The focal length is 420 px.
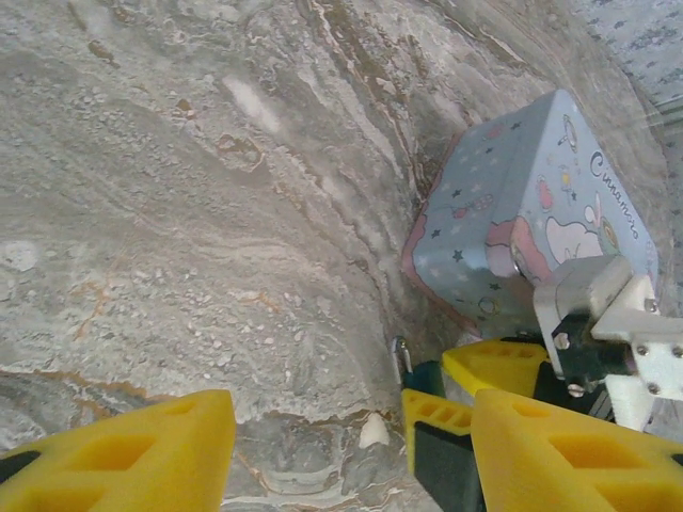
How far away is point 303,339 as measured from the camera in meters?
0.207

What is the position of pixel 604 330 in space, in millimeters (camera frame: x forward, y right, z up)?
(153, 98, -27)

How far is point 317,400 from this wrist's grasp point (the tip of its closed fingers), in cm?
12.2

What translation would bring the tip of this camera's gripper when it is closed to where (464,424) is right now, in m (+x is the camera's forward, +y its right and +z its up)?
(0.083, 0.051, -0.036)

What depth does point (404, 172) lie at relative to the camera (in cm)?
26.4

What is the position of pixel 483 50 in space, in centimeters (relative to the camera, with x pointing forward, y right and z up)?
(33.9, 11.8, 16.8)

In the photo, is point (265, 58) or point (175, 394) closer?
point (175, 394)

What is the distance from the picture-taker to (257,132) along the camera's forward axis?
0.201 metres

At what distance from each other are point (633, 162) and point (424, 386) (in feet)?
1.625

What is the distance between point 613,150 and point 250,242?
0.496m

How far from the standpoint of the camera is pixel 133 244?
162 mm

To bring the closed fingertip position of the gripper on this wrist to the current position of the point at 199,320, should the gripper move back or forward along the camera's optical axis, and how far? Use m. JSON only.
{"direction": "forward", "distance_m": 0.082}

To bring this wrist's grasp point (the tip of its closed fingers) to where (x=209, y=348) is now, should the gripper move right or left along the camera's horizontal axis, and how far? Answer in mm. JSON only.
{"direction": "left", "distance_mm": 57}

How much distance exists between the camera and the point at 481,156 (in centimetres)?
24.8

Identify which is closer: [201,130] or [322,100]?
[201,130]

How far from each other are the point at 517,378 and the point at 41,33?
0.236 m

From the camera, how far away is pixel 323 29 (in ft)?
0.764

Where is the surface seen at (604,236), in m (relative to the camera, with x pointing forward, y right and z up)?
(0.253, 0.162, 0.012)

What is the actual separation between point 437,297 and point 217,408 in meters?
0.191

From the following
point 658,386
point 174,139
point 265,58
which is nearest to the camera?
point 658,386

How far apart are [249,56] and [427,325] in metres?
0.183

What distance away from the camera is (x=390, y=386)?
238 millimetres

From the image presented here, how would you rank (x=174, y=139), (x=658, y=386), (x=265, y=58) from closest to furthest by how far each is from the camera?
(x=658, y=386) → (x=174, y=139) → (x=265, y=58)

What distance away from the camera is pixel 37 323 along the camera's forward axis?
0.461ft

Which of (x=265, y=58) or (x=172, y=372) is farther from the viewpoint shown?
(x=265, y=58)

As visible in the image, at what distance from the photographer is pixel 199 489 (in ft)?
0.247

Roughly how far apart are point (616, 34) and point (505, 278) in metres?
0.495
